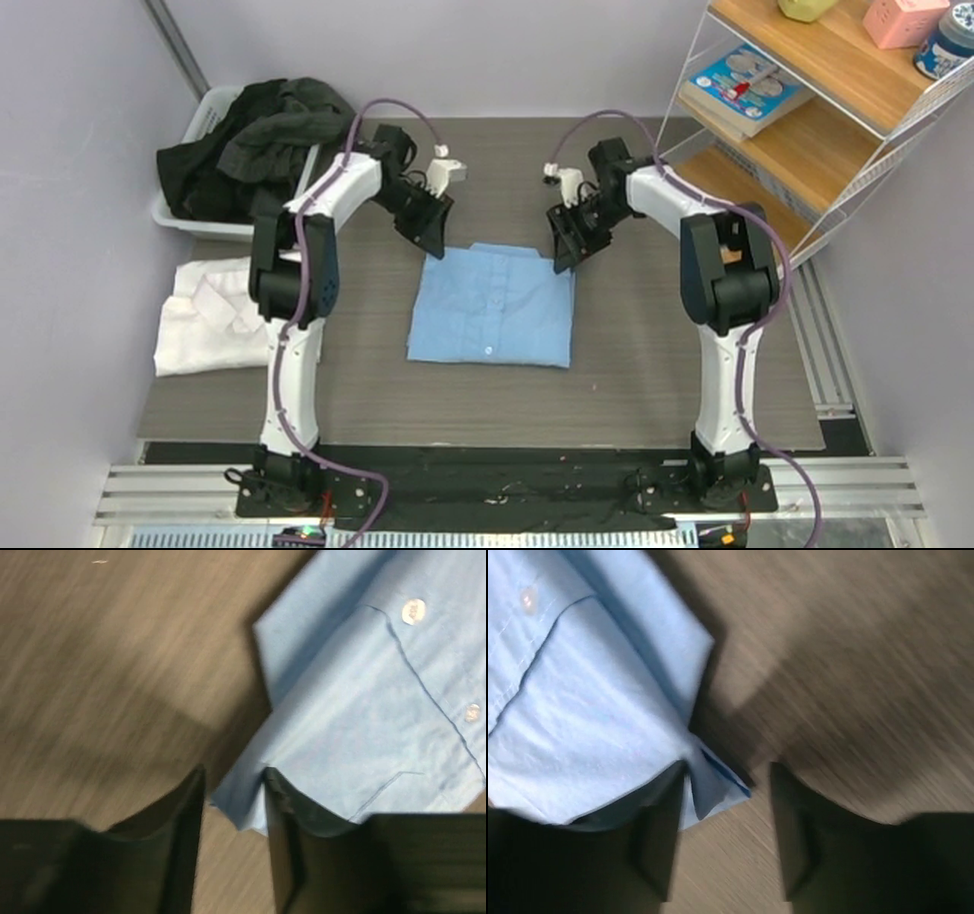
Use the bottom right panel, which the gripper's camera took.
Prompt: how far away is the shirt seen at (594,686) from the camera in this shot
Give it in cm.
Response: The shirt seen at (594,686) sits about 15.9 cm away.

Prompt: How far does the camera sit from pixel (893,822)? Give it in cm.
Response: Looks like 14.0 cm.

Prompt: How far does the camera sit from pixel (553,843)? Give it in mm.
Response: About 44 mm.

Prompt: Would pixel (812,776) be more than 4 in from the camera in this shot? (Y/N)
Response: Y.

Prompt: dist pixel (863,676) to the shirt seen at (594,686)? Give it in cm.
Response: I'd say 13.3 cm.

